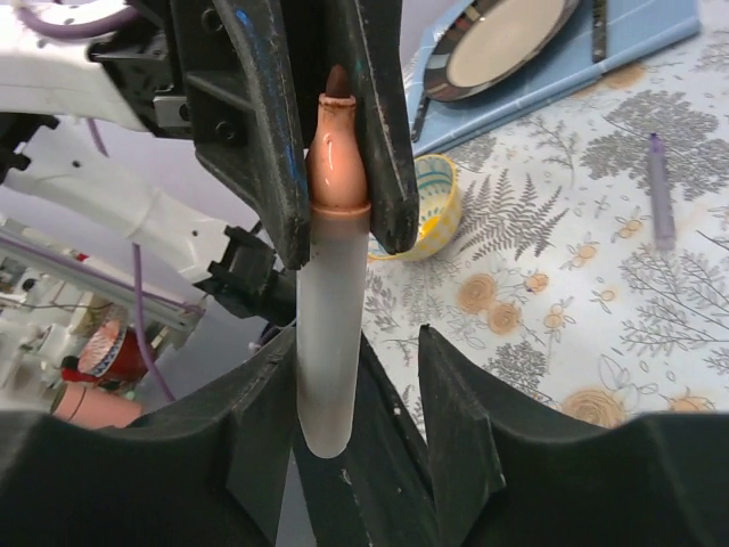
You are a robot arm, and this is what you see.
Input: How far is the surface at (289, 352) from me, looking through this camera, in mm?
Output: about 117 millimetres
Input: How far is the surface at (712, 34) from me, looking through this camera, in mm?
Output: about 357 millimetres
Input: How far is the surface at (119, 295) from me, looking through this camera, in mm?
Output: about 783 millimetres
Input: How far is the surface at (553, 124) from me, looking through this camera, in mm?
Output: about 434 millimetres
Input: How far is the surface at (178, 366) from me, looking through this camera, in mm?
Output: about 812 millimetres
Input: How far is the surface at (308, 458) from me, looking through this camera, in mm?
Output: about 452 millimetres
